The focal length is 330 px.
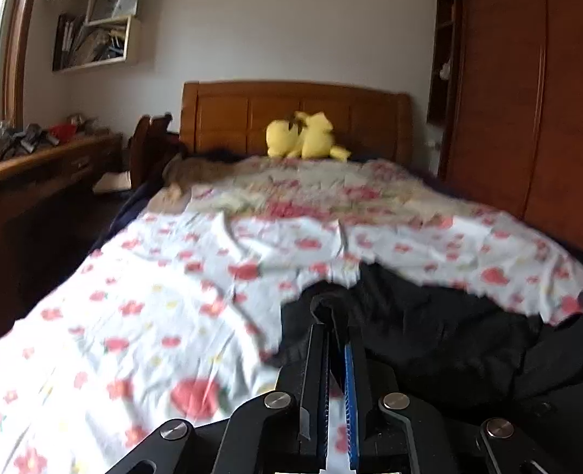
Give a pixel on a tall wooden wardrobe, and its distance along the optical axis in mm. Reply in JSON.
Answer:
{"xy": [582, 97], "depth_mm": 786}

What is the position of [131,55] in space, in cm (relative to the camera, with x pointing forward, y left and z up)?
(165.2, 98.3, 106.0)

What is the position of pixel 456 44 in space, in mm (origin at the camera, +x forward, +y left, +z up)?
(1602, -934, 1153)

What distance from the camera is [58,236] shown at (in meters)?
1.16

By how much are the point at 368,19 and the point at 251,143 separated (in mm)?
1081

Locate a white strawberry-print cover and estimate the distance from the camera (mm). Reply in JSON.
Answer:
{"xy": [147, 314], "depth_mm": 551}

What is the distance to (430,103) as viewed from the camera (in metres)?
1.99

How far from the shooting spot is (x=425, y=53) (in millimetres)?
1867

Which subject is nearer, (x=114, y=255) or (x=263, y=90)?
(x=114, y=255)

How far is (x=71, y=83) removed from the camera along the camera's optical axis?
1664 mm

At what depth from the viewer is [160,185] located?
4.439 ft

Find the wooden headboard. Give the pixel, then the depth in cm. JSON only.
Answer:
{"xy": [293, 108], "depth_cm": 186.8}

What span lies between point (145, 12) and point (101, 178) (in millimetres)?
1099

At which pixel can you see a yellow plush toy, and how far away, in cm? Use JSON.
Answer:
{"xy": [304, 140], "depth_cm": 177.9}

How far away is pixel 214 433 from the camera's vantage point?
0.07m

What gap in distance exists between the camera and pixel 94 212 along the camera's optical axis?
141.0 centimetres

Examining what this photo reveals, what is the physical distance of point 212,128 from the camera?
1.87 m

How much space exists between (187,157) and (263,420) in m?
1.95

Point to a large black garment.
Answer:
(473, 347)

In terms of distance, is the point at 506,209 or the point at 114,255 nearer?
the point at 114,255

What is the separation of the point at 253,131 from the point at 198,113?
34.7cm
